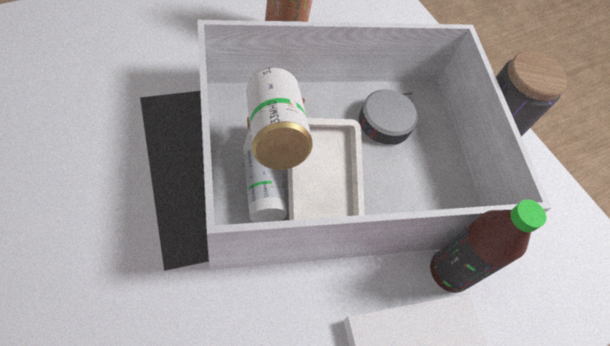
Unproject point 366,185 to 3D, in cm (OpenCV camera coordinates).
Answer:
(8.9, 1.7, 65.8)

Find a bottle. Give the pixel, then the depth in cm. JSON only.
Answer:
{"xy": [486, 246], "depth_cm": 49.1}

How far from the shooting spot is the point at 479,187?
674mm

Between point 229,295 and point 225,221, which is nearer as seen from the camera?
point 229,295

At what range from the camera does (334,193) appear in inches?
23.79

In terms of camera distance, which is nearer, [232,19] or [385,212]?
[385,212]

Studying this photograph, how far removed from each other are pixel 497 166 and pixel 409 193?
0.405 feet

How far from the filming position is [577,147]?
1748 millimetres

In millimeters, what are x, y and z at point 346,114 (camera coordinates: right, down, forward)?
(65, -90, 714)

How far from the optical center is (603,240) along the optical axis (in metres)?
0.678

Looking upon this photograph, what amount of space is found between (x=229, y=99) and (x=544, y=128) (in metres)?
1.493

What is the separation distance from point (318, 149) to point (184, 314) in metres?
0.261

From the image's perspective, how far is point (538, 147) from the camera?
0.748 m

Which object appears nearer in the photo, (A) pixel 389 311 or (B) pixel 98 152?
(A) pixel 389 311

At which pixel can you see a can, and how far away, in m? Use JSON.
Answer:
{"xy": [278, 120], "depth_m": 0.477}

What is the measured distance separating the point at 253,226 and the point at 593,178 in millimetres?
1644

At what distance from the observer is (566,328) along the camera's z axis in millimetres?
602

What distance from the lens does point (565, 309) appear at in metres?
0.615

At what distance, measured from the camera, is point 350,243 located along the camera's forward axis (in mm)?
554

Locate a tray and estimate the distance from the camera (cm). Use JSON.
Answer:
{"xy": [329, 173], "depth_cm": 60.4}
